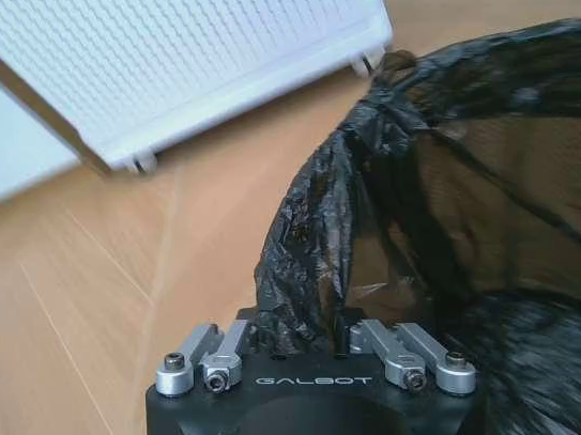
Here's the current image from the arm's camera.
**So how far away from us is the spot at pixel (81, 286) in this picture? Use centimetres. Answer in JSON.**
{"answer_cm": 70.5}

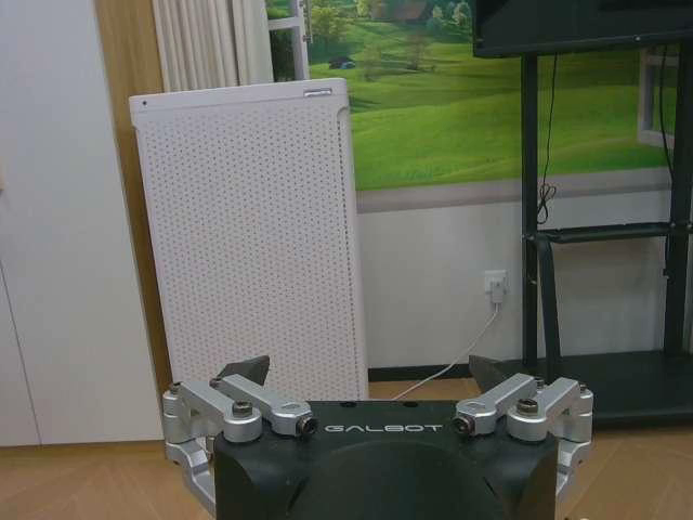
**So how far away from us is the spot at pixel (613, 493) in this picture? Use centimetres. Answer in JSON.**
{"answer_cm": 104.9}

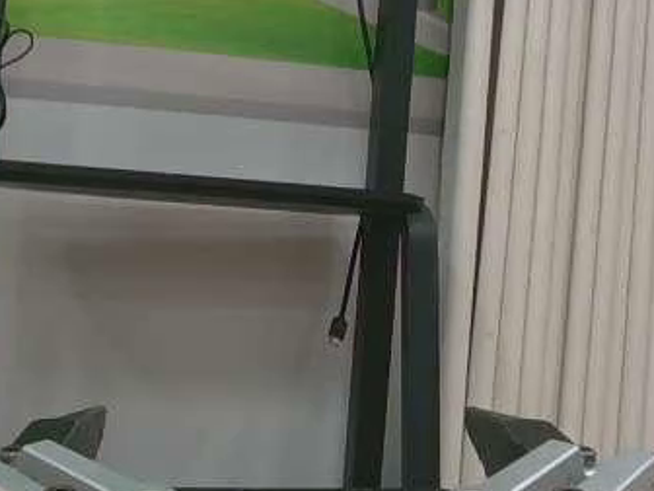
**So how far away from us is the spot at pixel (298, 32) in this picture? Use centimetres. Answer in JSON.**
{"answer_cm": 109.4}

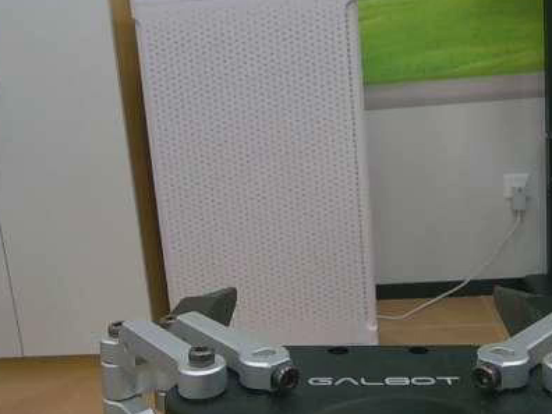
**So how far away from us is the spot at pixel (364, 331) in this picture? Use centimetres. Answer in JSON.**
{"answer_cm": 146.8}

